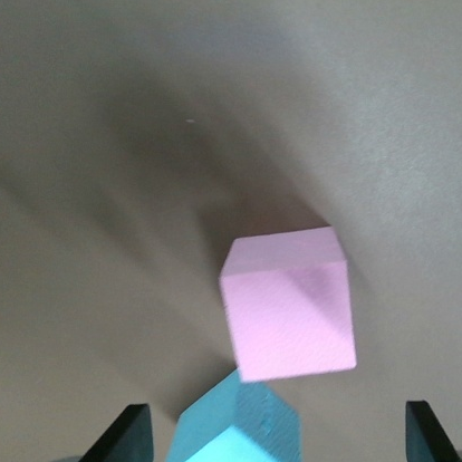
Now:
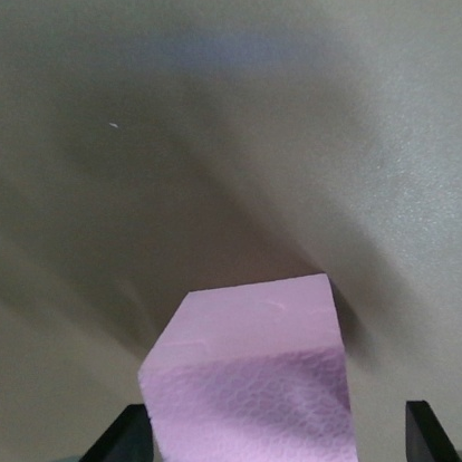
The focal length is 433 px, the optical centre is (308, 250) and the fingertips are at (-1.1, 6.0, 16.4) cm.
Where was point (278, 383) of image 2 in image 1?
[305, 284]
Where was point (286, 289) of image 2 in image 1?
[305, 235]
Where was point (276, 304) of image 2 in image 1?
[299, 243]
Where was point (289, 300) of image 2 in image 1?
[308, 241]
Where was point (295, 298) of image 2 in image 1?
[312, 240]
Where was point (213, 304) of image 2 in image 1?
[255, 244]
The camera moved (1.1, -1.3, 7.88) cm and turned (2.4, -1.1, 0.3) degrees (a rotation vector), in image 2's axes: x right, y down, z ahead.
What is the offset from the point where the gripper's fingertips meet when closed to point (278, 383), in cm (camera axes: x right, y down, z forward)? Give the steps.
Match in image 1: (305, 284)
Lens distortion: small
Corrected for the turn = (305, 284) rotated by (-2.4, 1.1, -0.3) degrees = (314, 302)
Parallax in y = 302 - 383 = -81 px
Pixels from centre = 302 - 250 = 52 px
Depth = (focal length · move down - pixels from centre · move ahead) / parallax = (433 · (-1.3) - 52 · 7.88) / (-81) = (-562.9 - 409.76) / (-81) = -972.66 / (-81) = 12.0 cm
Right of the camera = (x - centre x) · depth / focal length = (278 - 308) · 12.0 / 433 = -0.8 cm
Down from the camera = (y - centre y) · depth / focal length = (383 - 250) · 12.0 / 433 = 3.7 cm
Offset = (right, down, depth) - fingertips = (-0.8, 3.7, 12.0) - (-1.1, 6.0, 16.4) = (0.3, -2.3, -4.4) cm
Between the fingers? no
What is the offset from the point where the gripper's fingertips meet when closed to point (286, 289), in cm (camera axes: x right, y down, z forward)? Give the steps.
Match in image 1: (305, 235)
Lens distortion: small
Corrected for the turn = (305, 235) rotated by (-2.4, 1.1, -0.3) degrees = (313, 253)
Parallax in y = 253 - 289 = -36 px
Pixels from centre = 253 - 250 = 3 px
Depth = (focal length · move down - pixels from centre · move ahead) / parallax = (433 · (-1.3) - 3 · 7.88) / (-36) = (-562.9 - 23.64) / (-36) = -586.54 / (-36) = 16.3 cm
Right of the camera = (x - centre x) · depth / focal length = (286 - 308) · 16.3 / 433 = -0.8 cm
Down from the camera = (y - centre y) · depth / focal length = (289 - 250) · 16.3 / 433 = 1.5 cm
Offset = (right, down, depth) - fingertips = (-0.8, 1.5, 16.3) - (-1.1, 6.0, 16.4) = (0.3, -4.5, -0.1) cm
Between the fingers? no
